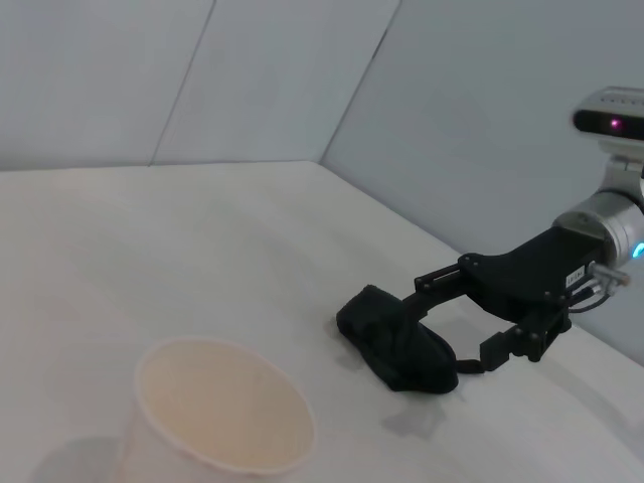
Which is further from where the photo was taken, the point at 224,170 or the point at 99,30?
the point at 224,170

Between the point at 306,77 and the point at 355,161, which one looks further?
the point at 355,161

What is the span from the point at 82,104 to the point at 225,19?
0.523 ft

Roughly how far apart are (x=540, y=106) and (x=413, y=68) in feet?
0.573

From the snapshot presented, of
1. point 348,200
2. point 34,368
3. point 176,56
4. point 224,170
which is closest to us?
point 34,368

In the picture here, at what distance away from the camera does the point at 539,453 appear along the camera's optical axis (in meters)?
0.479

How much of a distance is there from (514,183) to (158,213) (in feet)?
1.594

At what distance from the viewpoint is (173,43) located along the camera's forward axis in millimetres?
541

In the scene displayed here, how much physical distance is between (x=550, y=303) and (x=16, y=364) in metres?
0.307

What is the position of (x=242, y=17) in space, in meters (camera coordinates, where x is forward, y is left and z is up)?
(0.591, 0.070, 0.218)

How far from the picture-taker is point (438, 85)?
82.4 cm

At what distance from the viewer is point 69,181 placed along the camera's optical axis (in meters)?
0.505

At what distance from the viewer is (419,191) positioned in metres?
0.865

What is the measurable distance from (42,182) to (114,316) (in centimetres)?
16.6

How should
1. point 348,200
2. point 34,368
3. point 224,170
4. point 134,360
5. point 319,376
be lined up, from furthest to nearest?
point 348,200 > point 224,170 > point 319,376 > point 134,360 > point 34,368

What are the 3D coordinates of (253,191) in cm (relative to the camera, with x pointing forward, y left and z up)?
(68.8, 7.0, 6.0)

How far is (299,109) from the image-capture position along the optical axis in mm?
784

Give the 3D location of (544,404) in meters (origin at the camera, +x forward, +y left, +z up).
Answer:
(0.563, -0.209, -0.145)

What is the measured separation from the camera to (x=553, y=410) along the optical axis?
0.560 meters

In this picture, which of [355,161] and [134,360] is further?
[355,161]

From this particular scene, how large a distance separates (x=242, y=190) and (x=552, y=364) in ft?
1.259

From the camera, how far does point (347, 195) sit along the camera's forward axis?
2.804 ft

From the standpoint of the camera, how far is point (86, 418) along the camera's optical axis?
0.985 ft
